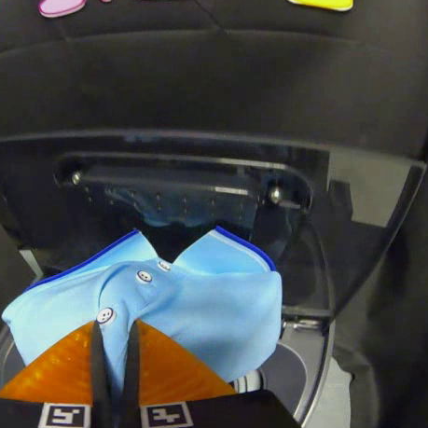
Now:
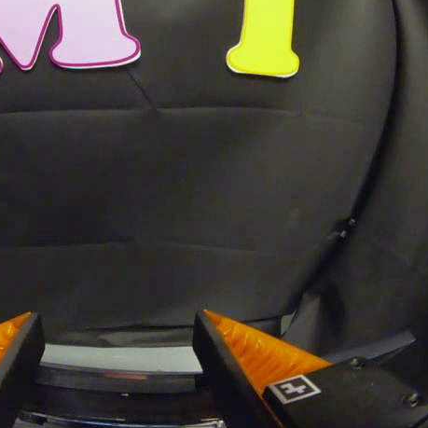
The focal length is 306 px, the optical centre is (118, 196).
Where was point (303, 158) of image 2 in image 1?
[367, 87]
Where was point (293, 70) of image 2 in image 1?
[347, 5]
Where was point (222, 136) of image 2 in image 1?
[287, 57]
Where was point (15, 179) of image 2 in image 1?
[103, 94]
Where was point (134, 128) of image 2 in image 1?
[207, 47]
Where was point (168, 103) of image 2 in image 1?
[234, 25]
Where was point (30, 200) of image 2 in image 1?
[116, 112]
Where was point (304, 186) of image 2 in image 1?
[370, 116]
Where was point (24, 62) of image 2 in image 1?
out of view
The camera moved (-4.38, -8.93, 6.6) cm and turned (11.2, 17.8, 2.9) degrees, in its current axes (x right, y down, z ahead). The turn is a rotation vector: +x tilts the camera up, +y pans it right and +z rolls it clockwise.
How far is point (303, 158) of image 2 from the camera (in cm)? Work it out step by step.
Match in image 1: (367, 87)
Lens distortion: too large to triangulate
Depth by eye ~ 55.4 cm
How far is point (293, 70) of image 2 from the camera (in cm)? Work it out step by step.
Match in image 1: (347, 5)
Lens distortion: too large to triangulate
Depth by eye ~ 45.6 cm
